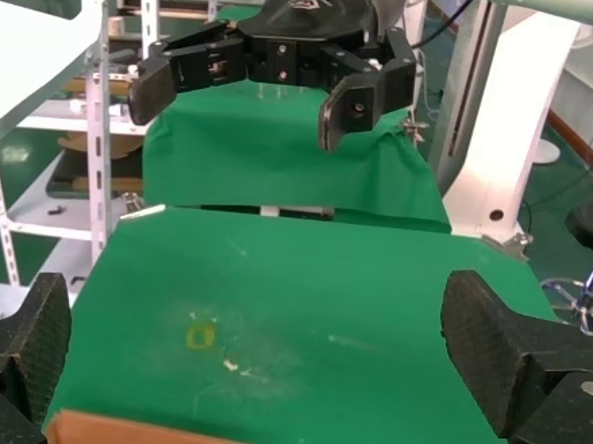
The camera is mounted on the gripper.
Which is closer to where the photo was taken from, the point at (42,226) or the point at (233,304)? the point at (233,304)
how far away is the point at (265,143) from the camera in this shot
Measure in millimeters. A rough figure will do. 1280 millimetres
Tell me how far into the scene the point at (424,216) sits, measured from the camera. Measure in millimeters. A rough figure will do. 1341 millimetres
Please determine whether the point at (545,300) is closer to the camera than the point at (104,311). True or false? false
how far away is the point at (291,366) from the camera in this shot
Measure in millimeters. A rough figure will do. 636 millimetres
